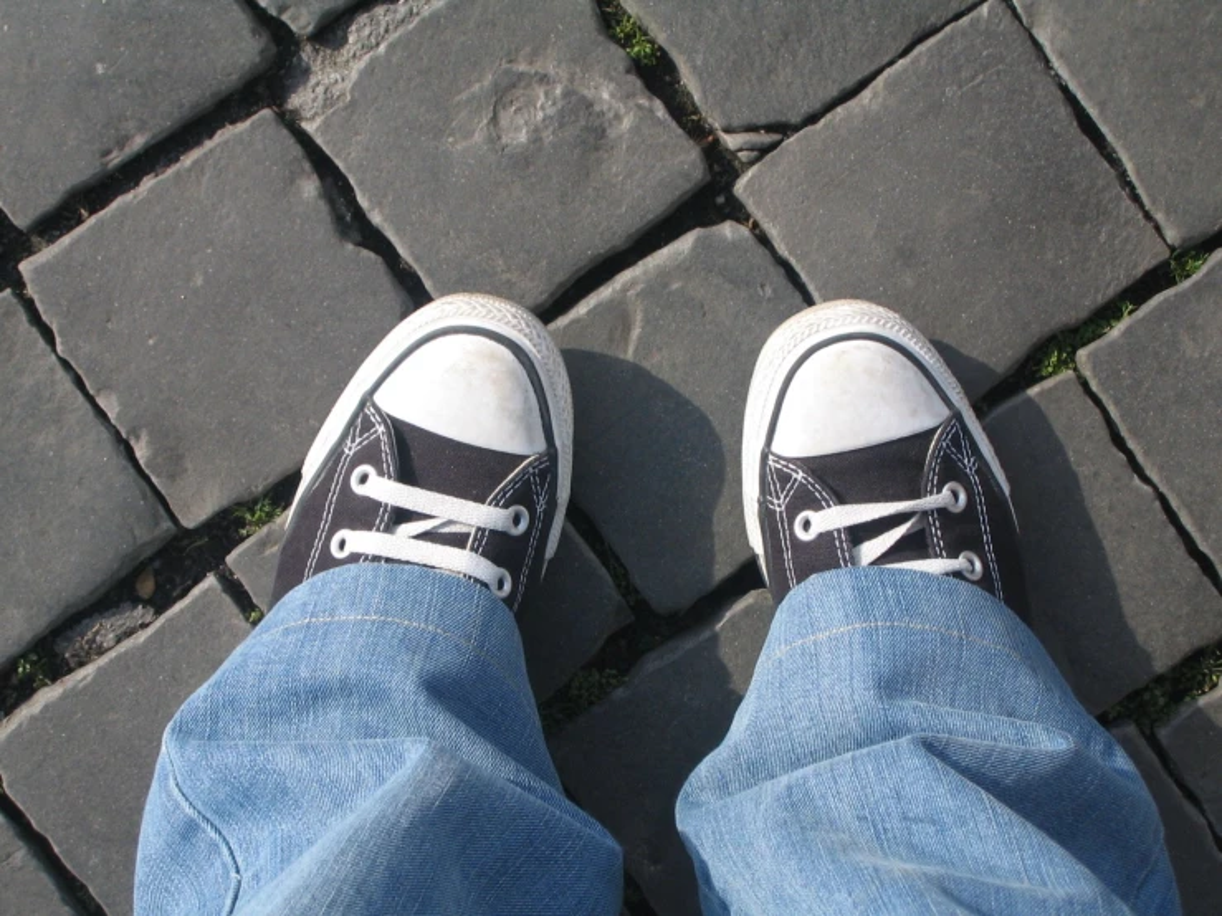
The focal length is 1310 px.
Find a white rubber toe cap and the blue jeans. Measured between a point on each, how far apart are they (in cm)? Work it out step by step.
White rubber toe cap: at (854, 400), depth ≈ 52.7 cm
Blue jeans: at (764, 820), depth ≈ 43.4 cm
Gap across the image ≈ 15.0 cm
Depth gap = 52.7 − 43.4 = 9.3 cm
Distance = √(gap across the image² + depth gap²) = √(15.0² + 9.3²) = 17.6 cm
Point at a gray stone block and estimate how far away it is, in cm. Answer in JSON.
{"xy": [217, 314], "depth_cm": 52.9}
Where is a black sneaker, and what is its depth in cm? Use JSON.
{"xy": [442, 455], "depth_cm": 52.4}
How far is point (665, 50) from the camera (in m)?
0.532
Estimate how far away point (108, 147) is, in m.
0.527
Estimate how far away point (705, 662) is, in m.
0.531
